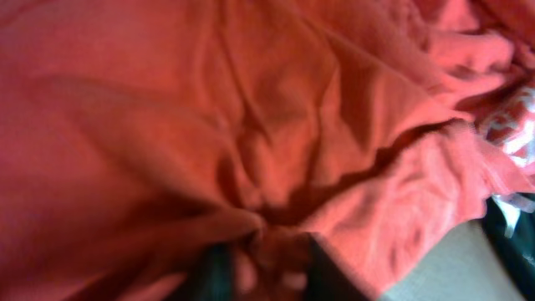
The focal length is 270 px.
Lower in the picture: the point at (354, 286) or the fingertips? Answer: The point at (354, 286).
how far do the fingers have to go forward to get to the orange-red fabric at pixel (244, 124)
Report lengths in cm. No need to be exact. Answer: 5
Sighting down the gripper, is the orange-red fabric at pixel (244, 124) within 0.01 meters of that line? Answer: Nope.
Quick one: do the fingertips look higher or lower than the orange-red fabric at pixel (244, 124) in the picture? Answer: Lower.
